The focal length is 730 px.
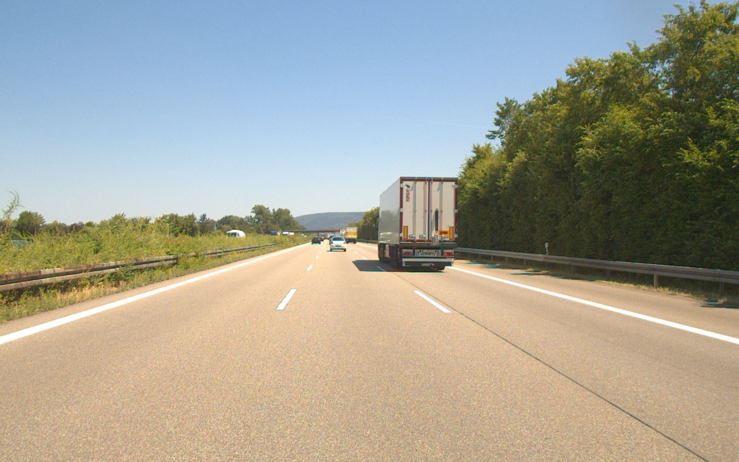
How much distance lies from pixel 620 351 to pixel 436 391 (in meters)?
4.00

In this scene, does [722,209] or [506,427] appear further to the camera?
[722,209]

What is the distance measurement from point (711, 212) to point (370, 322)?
1599 centimetres

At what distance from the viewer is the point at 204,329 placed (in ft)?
38.6

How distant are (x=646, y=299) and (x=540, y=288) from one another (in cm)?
410

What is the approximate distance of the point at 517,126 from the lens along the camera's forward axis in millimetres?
51844

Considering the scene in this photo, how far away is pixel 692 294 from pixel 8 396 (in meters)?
18.0

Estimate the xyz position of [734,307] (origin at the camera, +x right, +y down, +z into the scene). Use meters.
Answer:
(8.30, 1.66, 16.79)

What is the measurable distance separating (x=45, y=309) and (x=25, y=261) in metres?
1.68

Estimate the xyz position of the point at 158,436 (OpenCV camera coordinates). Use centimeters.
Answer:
(-160, 149, 550)

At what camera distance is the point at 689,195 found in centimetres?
2619

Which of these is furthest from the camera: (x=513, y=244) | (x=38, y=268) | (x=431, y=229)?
(x=513, y=244)

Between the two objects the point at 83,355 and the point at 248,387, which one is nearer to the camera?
the point at 248,387

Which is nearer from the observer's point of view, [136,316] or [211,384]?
[211,384]

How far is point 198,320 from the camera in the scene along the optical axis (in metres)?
13.0

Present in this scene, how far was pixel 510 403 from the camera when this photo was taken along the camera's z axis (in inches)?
267

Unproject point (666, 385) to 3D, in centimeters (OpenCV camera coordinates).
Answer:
(311, 154, 772)

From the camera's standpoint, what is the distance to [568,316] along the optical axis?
47.4ft

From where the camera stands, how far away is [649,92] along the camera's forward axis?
103 feet

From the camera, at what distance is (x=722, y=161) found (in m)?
24.2

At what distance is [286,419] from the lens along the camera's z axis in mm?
6069

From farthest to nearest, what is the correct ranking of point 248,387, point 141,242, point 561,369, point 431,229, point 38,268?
point 431,229
point 141,242
point 38,268
point 561,369
point 248,387

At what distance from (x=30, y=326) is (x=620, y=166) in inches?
1043
